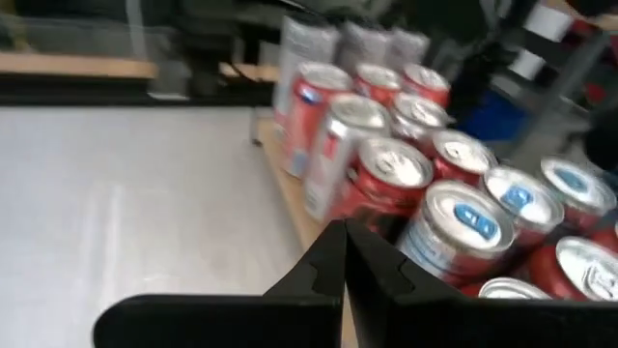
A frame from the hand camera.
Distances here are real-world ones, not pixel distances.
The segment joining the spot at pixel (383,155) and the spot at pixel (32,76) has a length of 557 millimetres.
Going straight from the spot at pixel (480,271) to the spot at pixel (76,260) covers 341 millimetres.
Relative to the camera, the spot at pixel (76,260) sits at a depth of 294 millimetres.
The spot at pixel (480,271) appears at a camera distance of 175 millimetres.
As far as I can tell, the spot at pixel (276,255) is 344 millimetres from the camera.
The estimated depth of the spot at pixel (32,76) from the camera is 474 millimetres.
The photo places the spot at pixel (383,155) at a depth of 230 millimetres.
